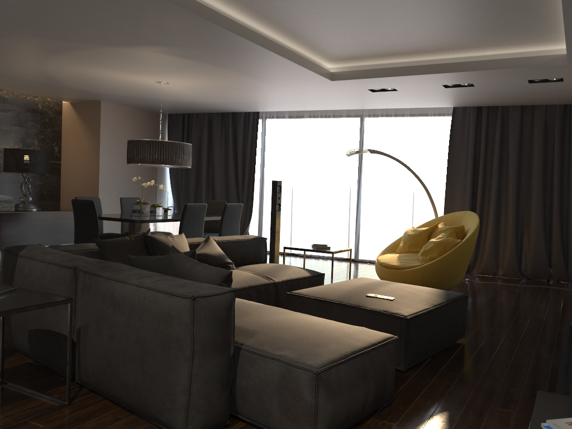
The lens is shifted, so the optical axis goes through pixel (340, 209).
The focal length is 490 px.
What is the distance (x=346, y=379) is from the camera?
2.29 metres

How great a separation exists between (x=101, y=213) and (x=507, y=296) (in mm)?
5427

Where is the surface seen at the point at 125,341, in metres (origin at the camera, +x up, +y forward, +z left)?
(-0.64, 2.40, 1.05)

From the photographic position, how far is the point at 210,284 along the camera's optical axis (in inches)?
103

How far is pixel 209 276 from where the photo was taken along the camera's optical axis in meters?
2.61

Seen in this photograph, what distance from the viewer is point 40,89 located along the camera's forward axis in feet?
23.9

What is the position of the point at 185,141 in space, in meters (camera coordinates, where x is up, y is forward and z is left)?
(1.30, 9.29, 2.93)

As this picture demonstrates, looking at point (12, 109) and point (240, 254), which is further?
point (12, 109)

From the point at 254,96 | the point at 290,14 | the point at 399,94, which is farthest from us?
the point at 254,96

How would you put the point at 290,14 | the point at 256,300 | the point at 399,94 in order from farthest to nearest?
the point at 399,94 > the point at 290,14 > the point at 256,300

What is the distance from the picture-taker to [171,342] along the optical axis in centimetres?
223

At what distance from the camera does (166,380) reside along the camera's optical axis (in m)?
2.24

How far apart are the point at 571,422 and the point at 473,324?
11.0ft

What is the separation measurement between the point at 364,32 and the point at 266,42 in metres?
0.94

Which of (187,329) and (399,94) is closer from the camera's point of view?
(187,329)

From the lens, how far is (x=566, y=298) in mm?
5947

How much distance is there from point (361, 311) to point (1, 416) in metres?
2.07

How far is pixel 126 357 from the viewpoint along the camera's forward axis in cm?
239

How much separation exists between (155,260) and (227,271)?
595 millimetres

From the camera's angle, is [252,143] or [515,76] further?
[252,143]

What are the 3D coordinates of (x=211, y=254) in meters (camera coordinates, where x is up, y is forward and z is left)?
(-0.39, 4.24, 1.11)

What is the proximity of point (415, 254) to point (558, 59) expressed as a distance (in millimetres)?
2576

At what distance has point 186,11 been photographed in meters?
3.77
